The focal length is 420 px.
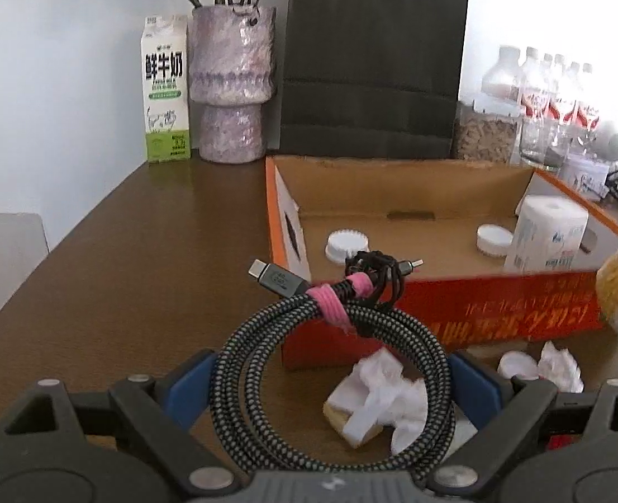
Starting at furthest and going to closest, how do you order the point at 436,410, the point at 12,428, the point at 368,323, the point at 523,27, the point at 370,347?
the point at 523,27, the point at 370,347, the point at 368,323, the point at 436,410, the point at 12,428

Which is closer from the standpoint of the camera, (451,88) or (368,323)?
(368,323)

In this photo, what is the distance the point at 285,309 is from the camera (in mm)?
152

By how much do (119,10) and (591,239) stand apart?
2.625ft

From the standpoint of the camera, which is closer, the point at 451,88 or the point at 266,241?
the point at 266,241

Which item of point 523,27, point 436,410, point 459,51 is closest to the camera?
point 436,410

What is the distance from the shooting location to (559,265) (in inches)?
12.30

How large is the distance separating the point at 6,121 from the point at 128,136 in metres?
0.33

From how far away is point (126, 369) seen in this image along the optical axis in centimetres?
26.0

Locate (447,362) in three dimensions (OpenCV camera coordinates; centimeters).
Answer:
(4.7, 3.8, 13.3)

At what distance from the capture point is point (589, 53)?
1.898 feet

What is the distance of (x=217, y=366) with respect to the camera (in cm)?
13.3

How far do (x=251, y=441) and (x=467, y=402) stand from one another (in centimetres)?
6.6

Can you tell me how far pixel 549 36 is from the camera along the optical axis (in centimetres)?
57.6

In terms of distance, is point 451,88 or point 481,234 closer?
point 481,234

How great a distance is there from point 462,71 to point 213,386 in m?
0.69

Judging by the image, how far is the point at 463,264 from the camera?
38.9cm

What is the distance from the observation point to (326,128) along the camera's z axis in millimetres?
589

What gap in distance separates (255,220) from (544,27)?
60.2 cm

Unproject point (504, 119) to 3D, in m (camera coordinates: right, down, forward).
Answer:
(0.294, -0.202, 0.562)

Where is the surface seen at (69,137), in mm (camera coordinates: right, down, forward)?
(-490, -228, 724)

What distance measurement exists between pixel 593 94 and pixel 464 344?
628 millimetres

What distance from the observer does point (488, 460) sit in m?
0.06
